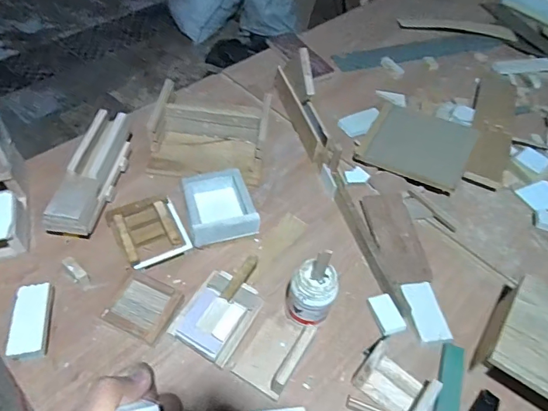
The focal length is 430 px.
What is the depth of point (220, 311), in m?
0.741
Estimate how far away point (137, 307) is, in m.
0.743
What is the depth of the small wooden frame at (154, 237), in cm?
85.0
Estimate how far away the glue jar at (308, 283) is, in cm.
73.6
